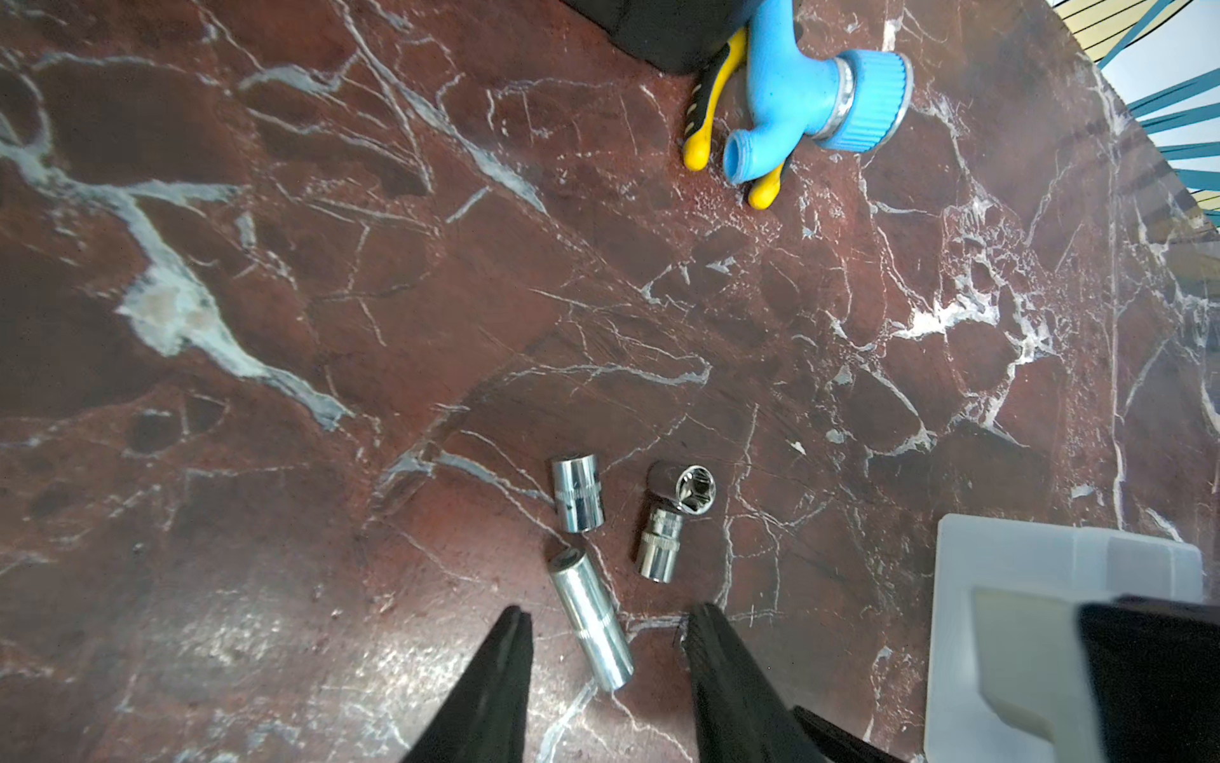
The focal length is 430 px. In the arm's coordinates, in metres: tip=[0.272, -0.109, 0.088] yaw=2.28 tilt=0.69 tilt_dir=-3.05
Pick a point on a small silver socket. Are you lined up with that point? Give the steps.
Small silver socket: pixel (684, 486)
Where the gripper would land if lowered straight down: (523, 536)
Error right in the picture ≈ 0.055 m
Error up in the picture ≈ 0.017 m
Picture right, in the arm's axes = (cos(yaw), sin(yaw)) = (cos(2.28), sin(2.28)) = (-0.651, 0.759)
Picture up, in the arm's axes = (-sin(yaw), cos(yaw)) = (-0.759, -0.651)
Move = error right × picture right + error up × picture up = 0.055 × (-0.651, 0.759) + 0.017 × (-0.759, -0.651) = (-0.049, 0.031) m
New position = tip + move = (0.272, -0.109) + (-0.049, 0.031) = (0.223, -0.078) m
Distance to move = √((-0.049)² + 0.031²) = 0.058 m
Lined up (within 0.02 m)? 0.058 ≥ 0.02, so no
